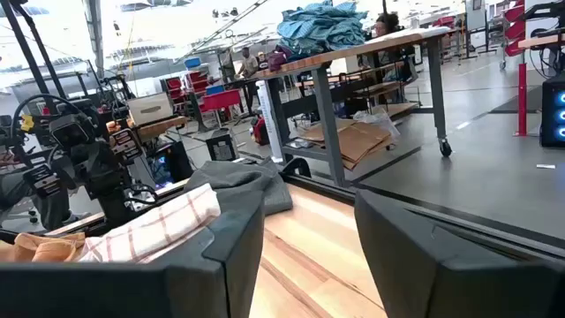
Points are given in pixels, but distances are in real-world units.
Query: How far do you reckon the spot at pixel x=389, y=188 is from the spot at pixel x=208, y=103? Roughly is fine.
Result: 3.0 meters.
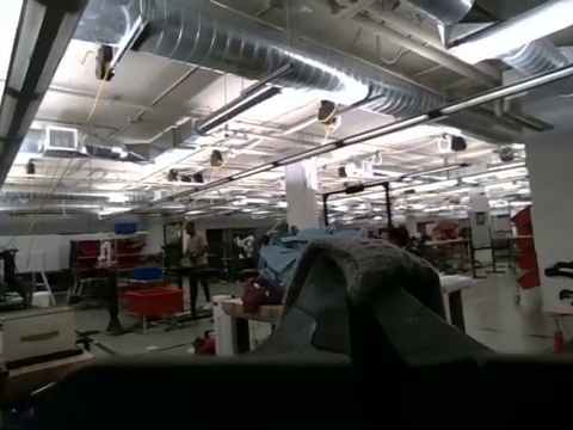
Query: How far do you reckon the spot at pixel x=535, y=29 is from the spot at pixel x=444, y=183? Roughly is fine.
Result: 3.3 meters.
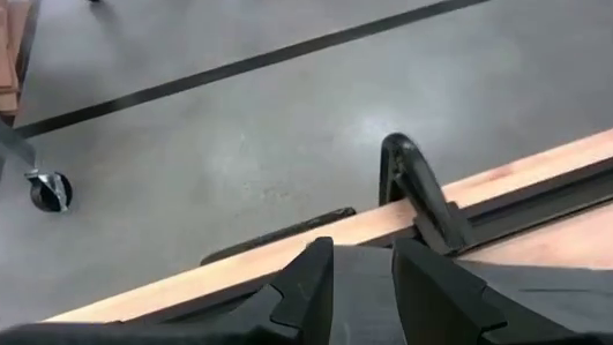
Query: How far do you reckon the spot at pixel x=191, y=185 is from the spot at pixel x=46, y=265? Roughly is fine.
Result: 0.5 meters.
